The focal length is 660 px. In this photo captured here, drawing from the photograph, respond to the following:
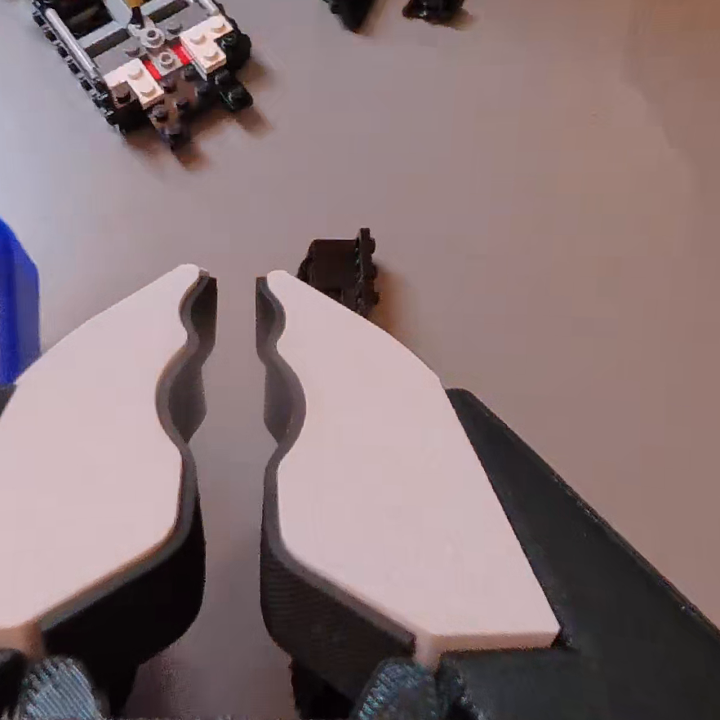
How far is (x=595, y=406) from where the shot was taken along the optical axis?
21.1 centimetres

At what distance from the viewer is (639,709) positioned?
0.213 ft

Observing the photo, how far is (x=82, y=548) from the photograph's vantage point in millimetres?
67

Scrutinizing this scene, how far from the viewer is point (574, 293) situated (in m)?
0.219

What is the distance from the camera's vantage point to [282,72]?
0.220 meters

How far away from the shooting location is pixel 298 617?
0.073m
